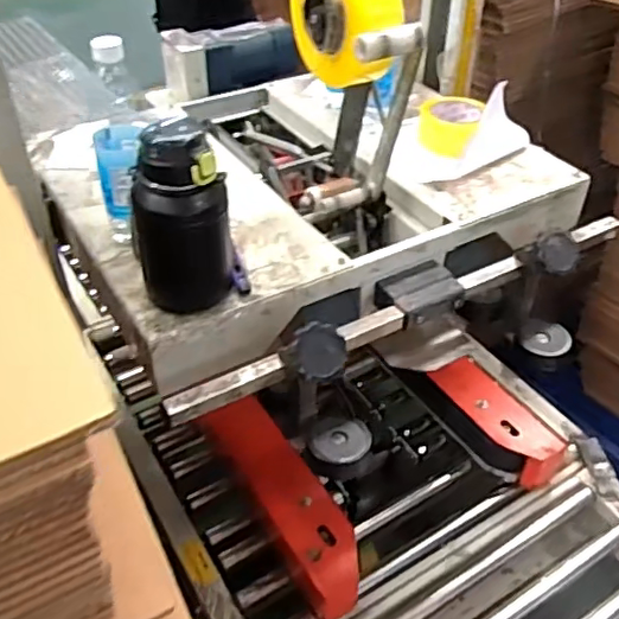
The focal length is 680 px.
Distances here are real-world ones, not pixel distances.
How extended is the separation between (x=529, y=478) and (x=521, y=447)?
0.220ft

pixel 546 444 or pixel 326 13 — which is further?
pixel 546 444

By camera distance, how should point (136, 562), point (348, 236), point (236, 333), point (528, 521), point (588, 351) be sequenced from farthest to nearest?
point (588, 351) > point (528, 521) > point (348, 236) > point (236, 333) > point (136, 562)

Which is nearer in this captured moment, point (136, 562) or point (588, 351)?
point (136, 562)

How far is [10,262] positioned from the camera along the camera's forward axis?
517mm

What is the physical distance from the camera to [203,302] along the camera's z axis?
752 millimetres

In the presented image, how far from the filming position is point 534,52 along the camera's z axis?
4.592 feet

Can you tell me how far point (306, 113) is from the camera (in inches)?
46.41

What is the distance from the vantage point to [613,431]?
67.27 inches

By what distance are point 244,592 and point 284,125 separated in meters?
0.750

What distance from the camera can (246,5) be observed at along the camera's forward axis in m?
2.027

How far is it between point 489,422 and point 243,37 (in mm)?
819

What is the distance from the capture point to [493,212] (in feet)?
3.027

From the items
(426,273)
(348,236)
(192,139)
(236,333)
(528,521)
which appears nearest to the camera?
(192,139)

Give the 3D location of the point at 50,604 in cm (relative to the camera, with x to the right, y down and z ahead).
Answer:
(-14.5, 16.5, 38.6)

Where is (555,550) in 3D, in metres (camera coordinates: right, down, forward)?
(0.420, 0.412, 1.164)

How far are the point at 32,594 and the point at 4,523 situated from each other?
0.210 ft

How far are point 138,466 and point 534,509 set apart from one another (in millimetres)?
669

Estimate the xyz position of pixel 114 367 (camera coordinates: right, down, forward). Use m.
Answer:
(-0.392, 0.116, 1.378)

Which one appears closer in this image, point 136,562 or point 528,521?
point 136,562

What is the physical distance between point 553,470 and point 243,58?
91.6cm

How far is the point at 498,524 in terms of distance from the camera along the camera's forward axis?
3.565ft

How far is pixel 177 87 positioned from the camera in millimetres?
1277
